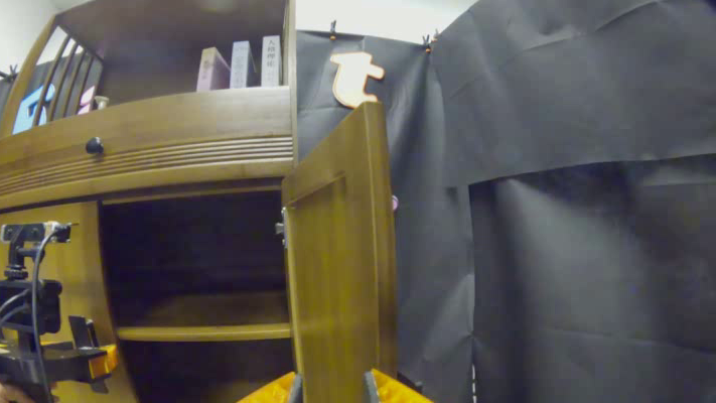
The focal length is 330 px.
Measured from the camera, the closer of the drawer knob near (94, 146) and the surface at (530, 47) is the drawer knob near (94, 146).
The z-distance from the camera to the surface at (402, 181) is 43.1 in.
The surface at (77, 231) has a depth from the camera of 12.5 in.
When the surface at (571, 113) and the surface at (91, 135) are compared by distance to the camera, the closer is the surface at (91, 135).
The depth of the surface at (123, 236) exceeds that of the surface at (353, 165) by 18.3 in.
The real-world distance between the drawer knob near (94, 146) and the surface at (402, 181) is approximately 36.2 in.
